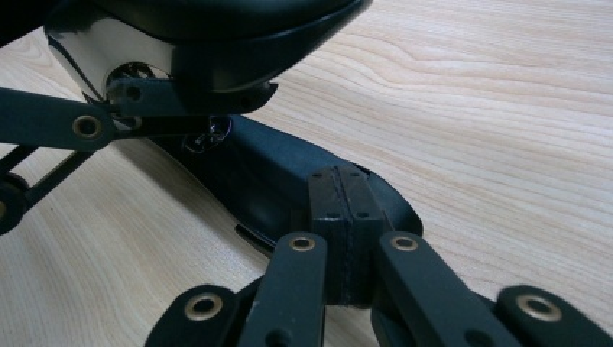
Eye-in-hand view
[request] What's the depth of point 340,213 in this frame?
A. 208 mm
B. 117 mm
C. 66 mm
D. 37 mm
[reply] C
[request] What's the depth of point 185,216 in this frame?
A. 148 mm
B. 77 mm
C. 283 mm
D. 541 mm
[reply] A
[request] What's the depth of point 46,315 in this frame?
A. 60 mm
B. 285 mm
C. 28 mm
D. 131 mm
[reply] D
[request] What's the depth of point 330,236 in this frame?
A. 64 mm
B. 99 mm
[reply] A
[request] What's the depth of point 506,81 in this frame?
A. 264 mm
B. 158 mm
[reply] B
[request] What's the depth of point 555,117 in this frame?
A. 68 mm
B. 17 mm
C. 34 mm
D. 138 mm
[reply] D
